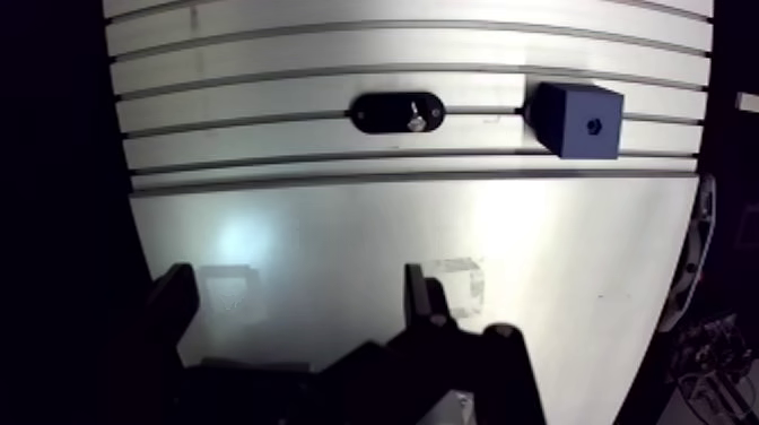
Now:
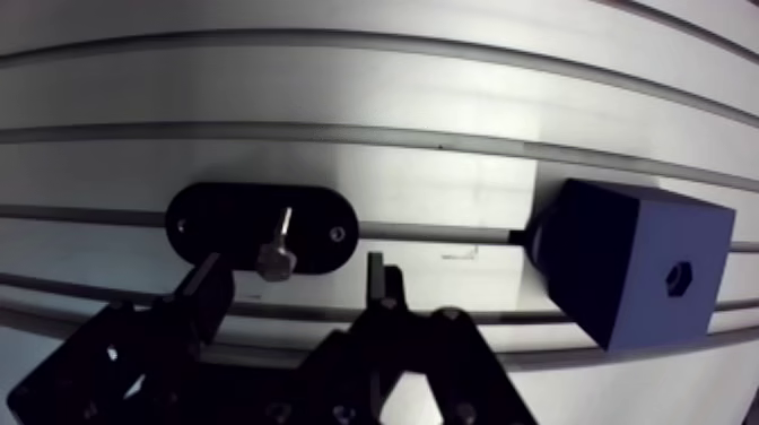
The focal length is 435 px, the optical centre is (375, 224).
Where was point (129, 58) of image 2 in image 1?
[319, 35]
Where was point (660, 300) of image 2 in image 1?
[584, 136]
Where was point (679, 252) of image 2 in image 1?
[592, 114]
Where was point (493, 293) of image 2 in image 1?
[509, 138]
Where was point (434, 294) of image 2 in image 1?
[482, 140]
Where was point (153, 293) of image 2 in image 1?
[338, 152]
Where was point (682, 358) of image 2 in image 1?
[624, 182]
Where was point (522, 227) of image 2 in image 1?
[520, 106]
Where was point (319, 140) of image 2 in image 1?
[422, 70]
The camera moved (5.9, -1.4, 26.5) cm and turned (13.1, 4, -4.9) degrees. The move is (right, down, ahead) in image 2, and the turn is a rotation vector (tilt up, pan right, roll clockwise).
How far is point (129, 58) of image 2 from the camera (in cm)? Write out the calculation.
In image 1: (319, 35)
Lens distortion: too large to triangulate
Depth ≈ 20.0 cm
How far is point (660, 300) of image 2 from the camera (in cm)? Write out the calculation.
In image 1: (584, 136)
Lens distortion: too large to triangulate
Depth ≈ 17.6 cm
